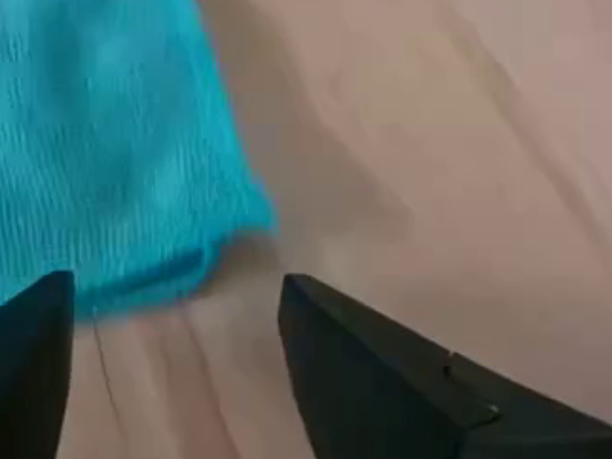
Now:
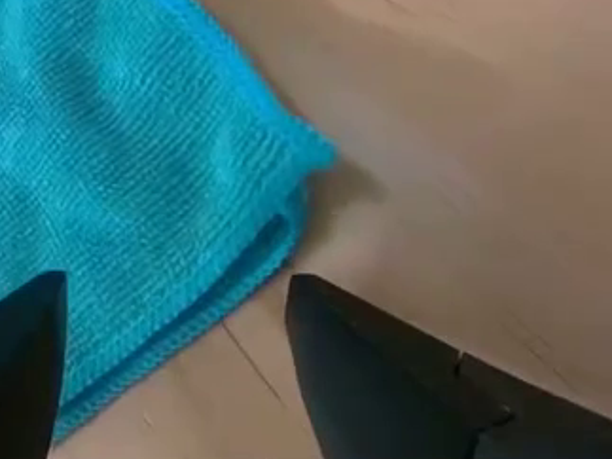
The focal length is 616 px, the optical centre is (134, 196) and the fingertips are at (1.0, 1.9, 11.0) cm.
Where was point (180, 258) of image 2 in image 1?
[87, 248]
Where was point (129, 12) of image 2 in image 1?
[143, 13]
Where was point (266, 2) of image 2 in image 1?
[262, 74]
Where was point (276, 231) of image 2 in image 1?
[191, 263]
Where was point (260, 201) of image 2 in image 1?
[189, 231]
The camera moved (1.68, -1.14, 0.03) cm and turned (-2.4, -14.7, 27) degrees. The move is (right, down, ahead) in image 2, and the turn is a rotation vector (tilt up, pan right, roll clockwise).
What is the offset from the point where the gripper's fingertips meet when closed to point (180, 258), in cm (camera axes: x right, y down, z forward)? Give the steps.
In image 1: (87, 248)
Lens distortion: small
With the camera's turn undone = (87, 248) rotated by (2.4, 14.7, -27) degrees = (264, 202)
Disparity in x = 264 - 180 = 84 px
Pixels from centre = 264 - 134 = 130 px
Depth = (focal length · move right - pixels from centre · move ahead) / disparity = (616 · 1.68 - 130 · 0.03) / 84 = (1034.88 - 3.9) / 84 = 1030.98 / 84 = 12.3 cm
Right of the camera = (x - centre x) · depth / focal length = (180 - 134) · 12.3 / 616 = 0.9 cm
Down from the camera = (y - centre y) · depth / focal length = (258 - 196) · 12.3 / 616 = 1.2 cm
Offset = (right, down, depth) - fingertips = (0.9, 1.2, 12.3) - (1.0, 1.9, 11.0) = (-0.1, -0.7, 1.3) cm
If I closed now, would that point be between the fingertips? maybe
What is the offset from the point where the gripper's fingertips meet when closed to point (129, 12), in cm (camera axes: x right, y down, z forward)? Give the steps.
In image 1: (143, 13)
Lens distortion: small
With the camera's turn undone = (143, 13) rotated by (2.4, 14.7, -27) degrees = (205, -39)
Disparity in x = 205 - 129 = 76 px
Pixels from centre = 205 - 134 = 71 px
Depth = (focal length · move right - pixels from centre · move ahead) / disparity = (616 · 1.68 - 71 · 0.03) / 76 = (1034.88 - 2.13) / 76 = 1032.75 / 76 = 13.6 cm
Right of the camera = (x - centre x) · depth / focal length = (129 - 134) · 13.6 / 616 = -0.1 cm
Down from the camera = (y - centre y) · depth / focal length = (12 - 196) · 13.6 / 616 = -4.1 cm
Offset = (right, down, depth) - fingertips = (-0.1, -4.1, 13.6) - (1.0, 1.9, 11.0) = (-1.1, -6.0, 2.6) cm
If I closed now, would that point be between the fingertips? no
